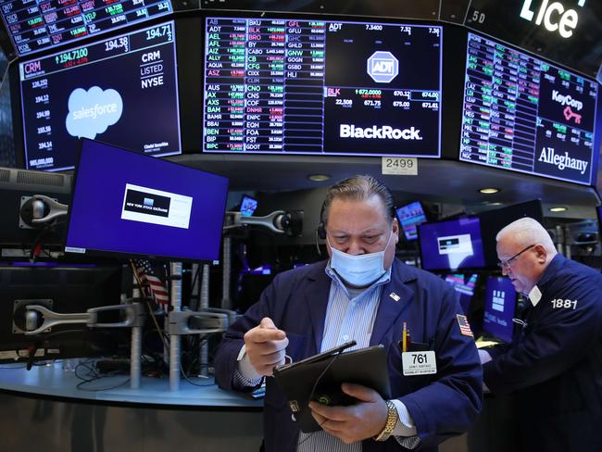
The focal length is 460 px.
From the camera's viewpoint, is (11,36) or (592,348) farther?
(11,36)

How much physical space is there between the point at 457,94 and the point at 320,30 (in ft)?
3.06

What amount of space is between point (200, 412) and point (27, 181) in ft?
4.24

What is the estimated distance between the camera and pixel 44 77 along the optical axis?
3.08 m

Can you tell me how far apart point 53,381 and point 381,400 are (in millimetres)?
1635

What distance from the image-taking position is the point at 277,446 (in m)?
1.35

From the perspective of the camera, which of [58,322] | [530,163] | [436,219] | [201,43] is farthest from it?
[436,219]

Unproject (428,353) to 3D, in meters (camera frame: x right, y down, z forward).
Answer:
(0.36, 0.36, 1.29)

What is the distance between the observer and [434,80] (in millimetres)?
2797

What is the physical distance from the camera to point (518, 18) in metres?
3.01

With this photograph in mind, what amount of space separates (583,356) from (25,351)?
7.91 feet

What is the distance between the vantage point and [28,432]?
1951 millimetres

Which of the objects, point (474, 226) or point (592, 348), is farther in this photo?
point (474, 226)

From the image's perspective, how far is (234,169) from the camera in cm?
288

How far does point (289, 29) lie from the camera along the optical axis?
9.00 ft

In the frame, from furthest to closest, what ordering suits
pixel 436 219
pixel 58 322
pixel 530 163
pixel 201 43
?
pixel 436 219 → pixel 530 163 → pixel 201 43 → pixel 58 322

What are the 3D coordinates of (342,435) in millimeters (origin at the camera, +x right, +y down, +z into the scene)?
(103, 525, 1146)

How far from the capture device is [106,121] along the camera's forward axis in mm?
2859

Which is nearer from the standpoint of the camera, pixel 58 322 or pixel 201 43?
pixel 58 322

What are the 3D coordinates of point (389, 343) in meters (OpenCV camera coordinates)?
(0.26, 0.34, 1.33)

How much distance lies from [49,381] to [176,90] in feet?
5.49

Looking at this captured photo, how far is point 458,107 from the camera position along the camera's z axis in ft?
9.34

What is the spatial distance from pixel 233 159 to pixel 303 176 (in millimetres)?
523
